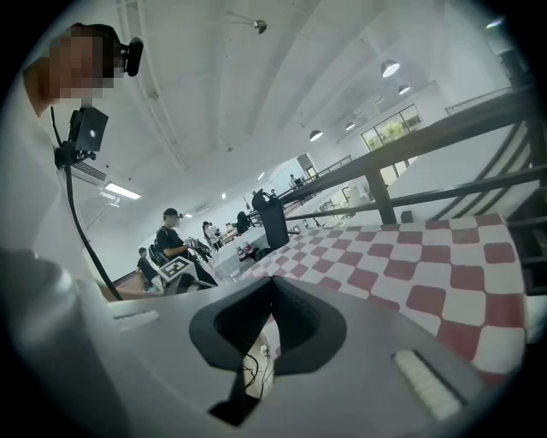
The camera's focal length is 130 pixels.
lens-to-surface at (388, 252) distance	1.1 ft
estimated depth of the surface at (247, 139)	14.5 ft
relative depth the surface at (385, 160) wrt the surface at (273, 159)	-14.6 ft
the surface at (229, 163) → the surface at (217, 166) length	1.4 ft
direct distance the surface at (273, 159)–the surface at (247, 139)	4.2 ft
